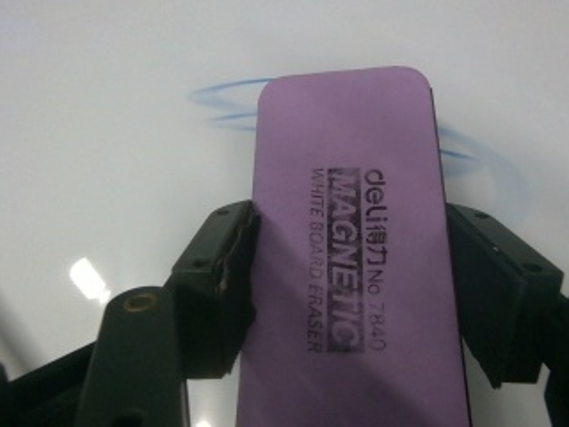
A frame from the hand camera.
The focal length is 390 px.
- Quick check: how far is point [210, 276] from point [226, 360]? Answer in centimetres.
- 1.8 cm.
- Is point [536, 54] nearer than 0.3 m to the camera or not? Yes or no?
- Yes.
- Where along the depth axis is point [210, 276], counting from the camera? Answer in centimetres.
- 6.7 cm.
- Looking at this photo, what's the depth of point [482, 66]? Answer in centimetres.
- 14.0 cm.
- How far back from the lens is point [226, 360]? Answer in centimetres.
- 7.4 cm.
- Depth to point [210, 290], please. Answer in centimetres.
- 6.8 cm.
